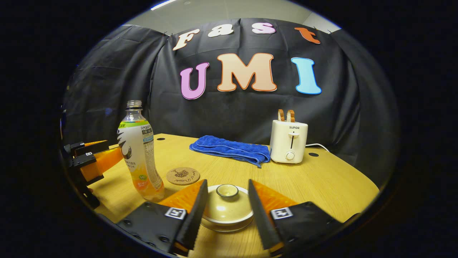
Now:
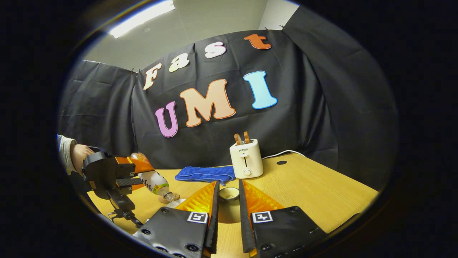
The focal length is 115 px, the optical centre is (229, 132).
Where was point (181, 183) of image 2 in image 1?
[198, 155]
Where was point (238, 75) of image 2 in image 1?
[286, 56]
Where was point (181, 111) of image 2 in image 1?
[214, 73]
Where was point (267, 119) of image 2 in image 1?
[307, 105]
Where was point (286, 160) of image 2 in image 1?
[317, 153]
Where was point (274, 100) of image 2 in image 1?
[319, 90]
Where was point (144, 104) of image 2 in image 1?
[170, 63]
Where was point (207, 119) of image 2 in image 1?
[244, 87]
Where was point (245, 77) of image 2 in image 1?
[293, 59]
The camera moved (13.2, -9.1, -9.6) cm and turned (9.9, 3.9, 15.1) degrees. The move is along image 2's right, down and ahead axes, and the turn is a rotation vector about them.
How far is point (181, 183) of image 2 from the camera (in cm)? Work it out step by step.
Match in image 1: (198, 155)
Lens distortion: too large to triangulate
Estimated depth: about 50.5 cm
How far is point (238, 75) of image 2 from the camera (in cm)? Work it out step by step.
Match in image 1: (286, 56)
Lens distortion: too large to triangulate
Estimated depth: about 79.2 cm
